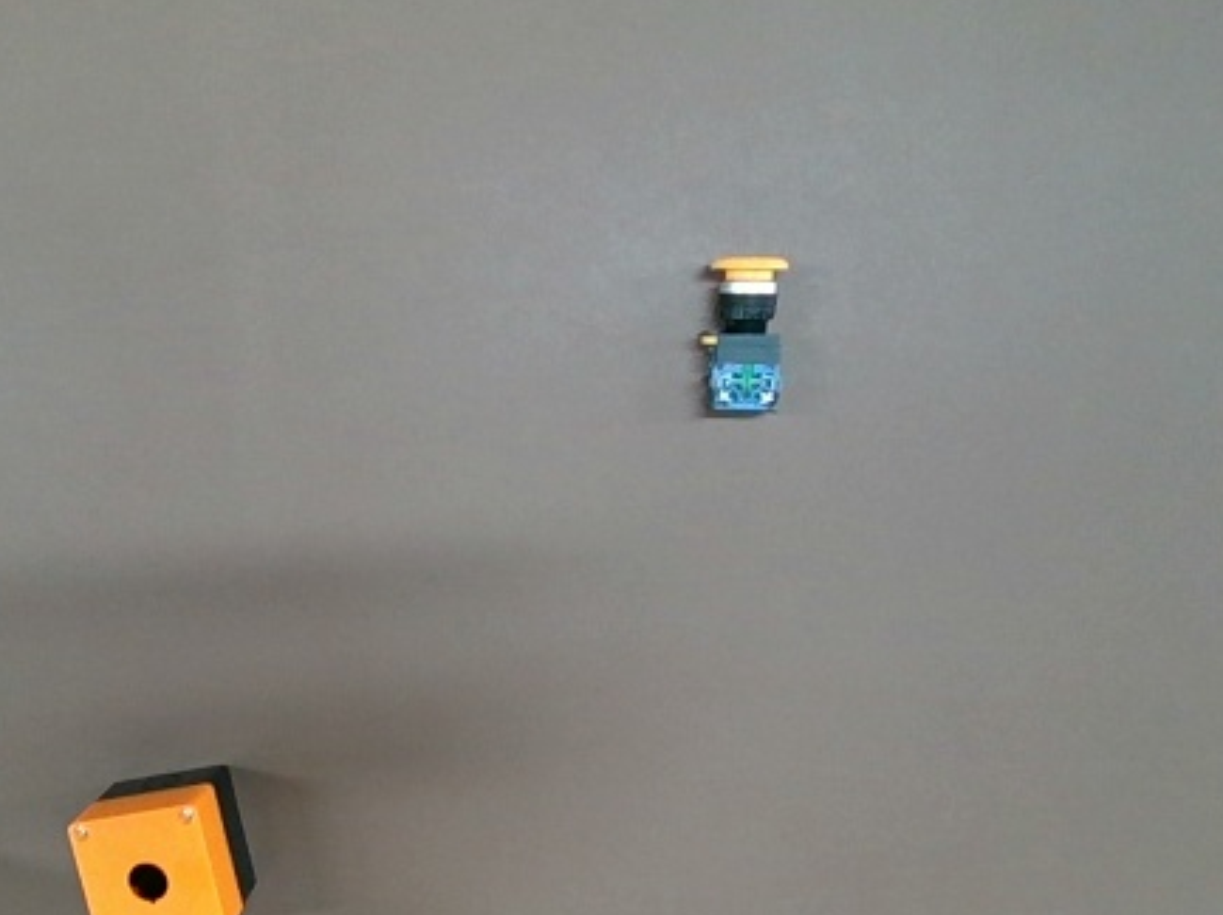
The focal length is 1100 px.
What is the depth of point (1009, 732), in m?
0.604
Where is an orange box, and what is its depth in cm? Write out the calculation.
Position in the image: (159, 851)
Endpoints: (83, 883), (247, 842)
Size in pixels = √((247 - 83)² + (883 - 842)²) = 169 px
Physical size ≈ 8.9 cm
Distance from the camera = focal length × physical size / size in pixels = 1100 × 8.9 / 169 = 57.9 cm
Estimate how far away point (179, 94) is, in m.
0.565
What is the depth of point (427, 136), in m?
0.563
